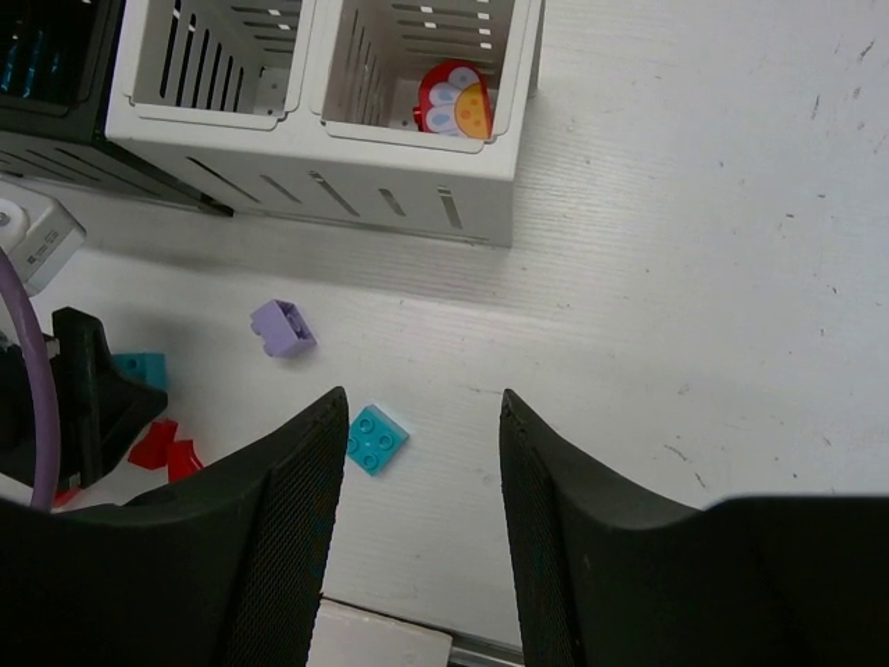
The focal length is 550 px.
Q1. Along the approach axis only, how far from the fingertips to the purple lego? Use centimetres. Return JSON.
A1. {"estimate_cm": 13.9}

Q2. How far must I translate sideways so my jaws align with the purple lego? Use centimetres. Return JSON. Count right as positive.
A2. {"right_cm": -9.7}

